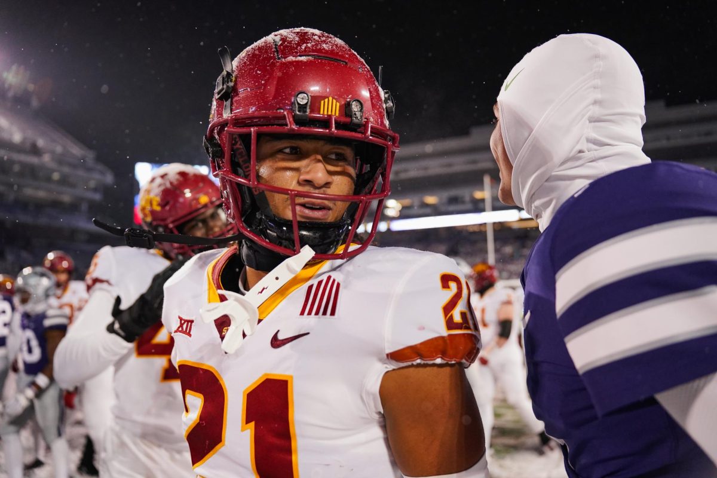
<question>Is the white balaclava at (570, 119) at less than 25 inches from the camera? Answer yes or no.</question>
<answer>no</answer>
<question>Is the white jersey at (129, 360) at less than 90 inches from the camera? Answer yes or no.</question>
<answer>yes</answer>
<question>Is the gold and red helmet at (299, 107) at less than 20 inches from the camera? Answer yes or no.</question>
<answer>no</answer>
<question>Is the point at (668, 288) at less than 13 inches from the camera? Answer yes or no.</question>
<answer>no</answer>
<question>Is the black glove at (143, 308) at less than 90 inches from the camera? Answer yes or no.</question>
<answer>yes</answer>
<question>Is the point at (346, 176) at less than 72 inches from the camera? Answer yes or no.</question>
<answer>yes</answer>
